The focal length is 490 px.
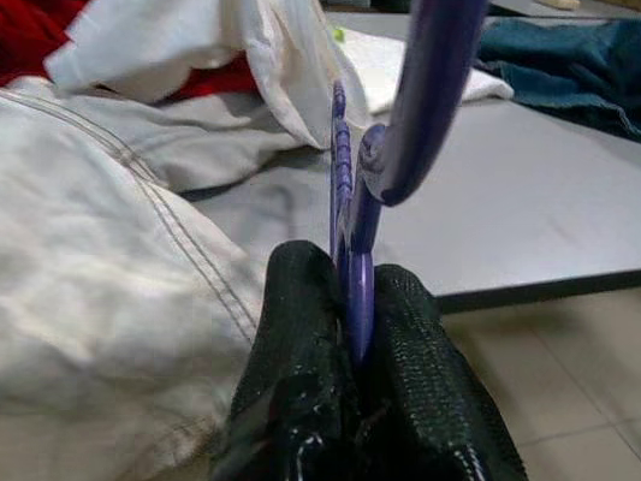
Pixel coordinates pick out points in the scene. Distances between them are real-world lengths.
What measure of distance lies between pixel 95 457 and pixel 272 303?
21.4 cm

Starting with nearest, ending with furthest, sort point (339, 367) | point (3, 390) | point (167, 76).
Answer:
point (339, 367)
point (3, 390)
point (167, 76)

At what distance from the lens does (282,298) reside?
7.3 centimetres

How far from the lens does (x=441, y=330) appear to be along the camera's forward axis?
7.1 cm

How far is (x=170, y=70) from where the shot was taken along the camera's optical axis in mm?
281

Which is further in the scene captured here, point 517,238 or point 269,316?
point 517,238

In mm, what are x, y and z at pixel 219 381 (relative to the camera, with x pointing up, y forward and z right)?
(-67, 231, -48)

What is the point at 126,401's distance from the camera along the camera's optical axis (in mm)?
223

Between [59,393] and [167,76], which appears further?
[167,76]

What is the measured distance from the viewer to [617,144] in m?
0.445

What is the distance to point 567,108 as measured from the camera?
483mm

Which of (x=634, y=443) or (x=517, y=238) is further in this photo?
(x=634, y=443)

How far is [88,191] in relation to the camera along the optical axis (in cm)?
24.5

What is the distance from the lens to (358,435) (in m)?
0.061

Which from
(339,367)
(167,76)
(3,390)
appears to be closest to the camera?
(339,367)

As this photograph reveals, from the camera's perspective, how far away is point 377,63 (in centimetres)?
46.4

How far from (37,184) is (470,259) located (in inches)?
9.24

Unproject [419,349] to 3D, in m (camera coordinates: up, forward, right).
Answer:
(-0.014, 0.065, 0.013)

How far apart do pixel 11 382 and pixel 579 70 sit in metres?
0.575

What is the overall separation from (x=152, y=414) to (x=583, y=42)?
56.6 cm

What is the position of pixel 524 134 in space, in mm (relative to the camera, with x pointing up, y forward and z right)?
(96, 444, 183)

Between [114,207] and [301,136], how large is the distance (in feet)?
0.439

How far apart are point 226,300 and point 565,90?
18.16 inches
